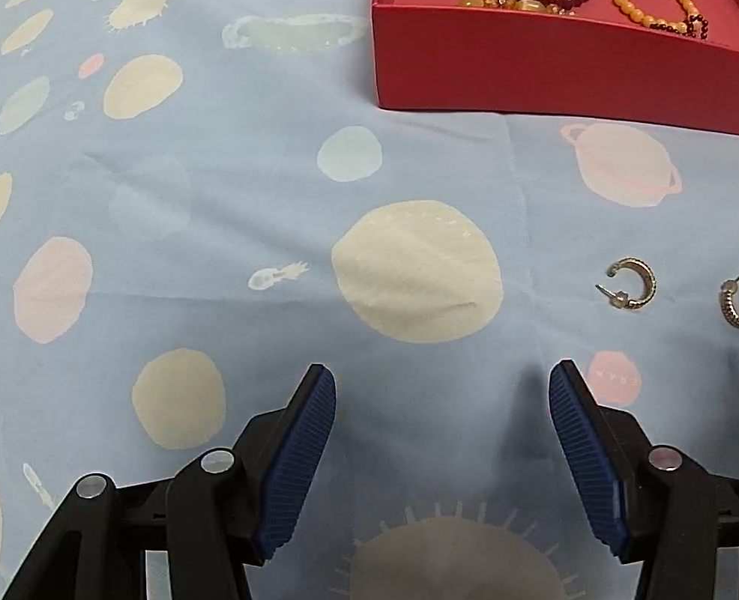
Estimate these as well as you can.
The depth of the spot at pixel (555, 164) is 153 mm.
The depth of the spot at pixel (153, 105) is 184 mm.
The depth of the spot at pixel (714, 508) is 55 mm.
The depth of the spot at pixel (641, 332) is 131 mm.
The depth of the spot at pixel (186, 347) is 144 mm.
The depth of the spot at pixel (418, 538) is 118 mm.
